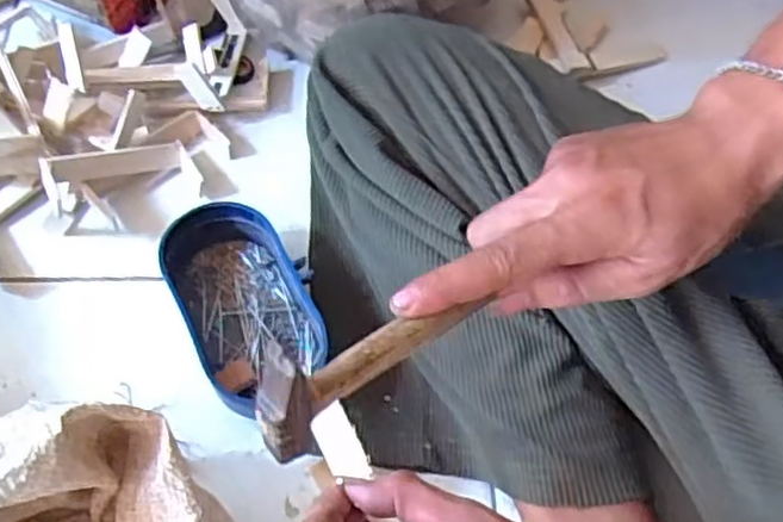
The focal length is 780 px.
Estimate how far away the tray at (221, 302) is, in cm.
54.4
